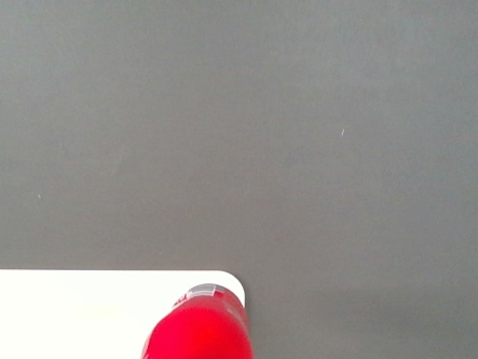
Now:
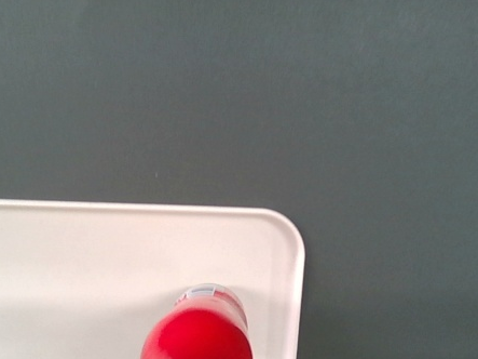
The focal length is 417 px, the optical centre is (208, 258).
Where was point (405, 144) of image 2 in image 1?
[299, 233]
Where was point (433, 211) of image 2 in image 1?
[318, 269]
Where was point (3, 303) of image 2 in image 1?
[75, 327]
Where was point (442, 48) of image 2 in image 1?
[316, 181]
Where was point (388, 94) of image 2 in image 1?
[288, 207]
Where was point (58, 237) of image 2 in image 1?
[105, 290]
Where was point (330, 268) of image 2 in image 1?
[261, 303]
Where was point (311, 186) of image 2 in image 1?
[247, 258]
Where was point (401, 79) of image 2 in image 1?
[294, 199]
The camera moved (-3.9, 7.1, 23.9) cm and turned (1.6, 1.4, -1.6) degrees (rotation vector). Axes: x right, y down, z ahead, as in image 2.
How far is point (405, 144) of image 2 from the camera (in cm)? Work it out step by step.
Match in image 1: (299, 233)
Lens distortion: small
With the camera's turn undone = (299, 233) rotated by (-1.6, -1.4, 1.6) degrees = (289, 247)
Parallax in x = 289 - 405 = -116 px
Pixels from centre = 289 - 208 = 81 px
Depth = (focal length × move right - pixels from centre × move ahead) / parallax = (417 × (-3.9) - 81 × 23.9) / (-116) = (-1626.3 - 1935.9) / (-116) = -3562.2 / (-116) = 30.7 cm
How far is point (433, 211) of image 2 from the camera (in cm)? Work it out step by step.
Match in image 1: (318, 269)
Lens distortion: small
With the camera's turn undone = (318, 269) rotated by (-1.6, -1.4, 1.6) degrees = (307, 283)
Parallax in x = 307 - 433 = -126 px
Pixels from centre = 307 - 208 = 99 px
Depth = (focal length × move right - pixels from centre × move ahead) / parallax = (417 × (-3.9) - 99 × 23.9) / (-126) = (-1626.3 - 2366.1) / (-126) = -3992.4 / (-126) = 31.7 cm
